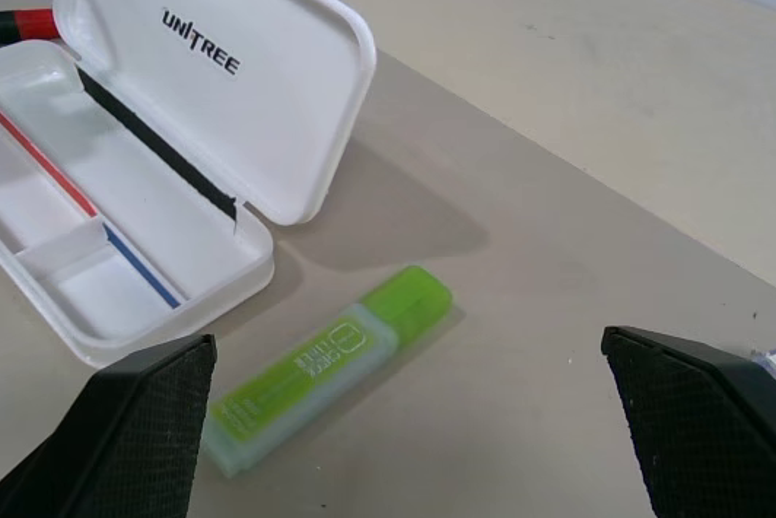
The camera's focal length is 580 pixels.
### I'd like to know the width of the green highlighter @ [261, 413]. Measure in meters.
0.022 meters

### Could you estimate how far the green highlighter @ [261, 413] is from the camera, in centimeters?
18.3 centimeters

